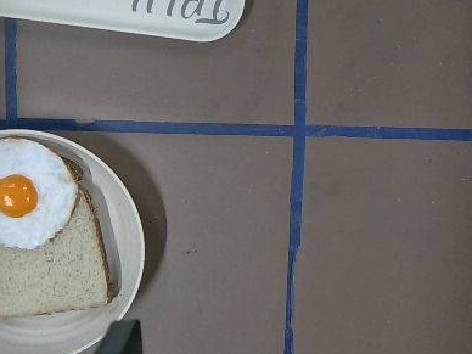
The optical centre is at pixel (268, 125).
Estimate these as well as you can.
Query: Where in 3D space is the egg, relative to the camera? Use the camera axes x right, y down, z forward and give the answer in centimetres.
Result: (-20.3, 5.0, 46.0)
